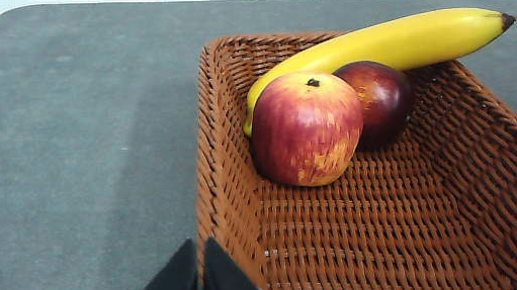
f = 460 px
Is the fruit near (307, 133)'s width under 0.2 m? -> Yes
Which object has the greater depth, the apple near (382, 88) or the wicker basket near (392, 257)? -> The apple
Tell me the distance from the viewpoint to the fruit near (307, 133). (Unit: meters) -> ~0.276 m
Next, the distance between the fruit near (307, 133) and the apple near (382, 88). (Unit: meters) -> ~0.085 m
